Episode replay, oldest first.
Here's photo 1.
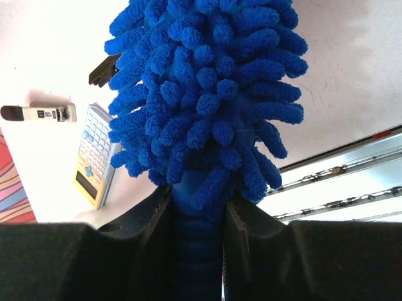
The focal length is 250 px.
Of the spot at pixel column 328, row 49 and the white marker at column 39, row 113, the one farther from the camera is the white marker at column 39, row 113.
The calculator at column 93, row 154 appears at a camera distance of 396 mm.
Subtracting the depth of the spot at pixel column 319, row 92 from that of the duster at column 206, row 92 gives -119 mm.
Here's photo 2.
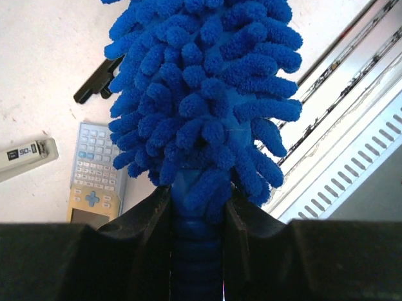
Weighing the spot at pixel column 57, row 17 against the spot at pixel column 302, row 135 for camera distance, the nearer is the spot at pixel column 302, row 135.
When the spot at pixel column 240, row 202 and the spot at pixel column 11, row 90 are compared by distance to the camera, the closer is the spot at pixel column 240, row 202.
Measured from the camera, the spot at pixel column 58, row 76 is 383 mm away.
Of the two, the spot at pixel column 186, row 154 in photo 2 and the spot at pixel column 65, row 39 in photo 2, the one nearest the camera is the spot at pixel column 186, row 154 in photo 2.
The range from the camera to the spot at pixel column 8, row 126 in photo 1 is 599 mm.
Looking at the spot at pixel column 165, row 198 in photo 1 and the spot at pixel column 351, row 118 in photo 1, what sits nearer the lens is the spot at pixel column 165, row 198 in photo 1.
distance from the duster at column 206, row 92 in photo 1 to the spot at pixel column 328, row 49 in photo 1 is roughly 163 mm
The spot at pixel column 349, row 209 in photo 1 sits 225 mm from the camera.
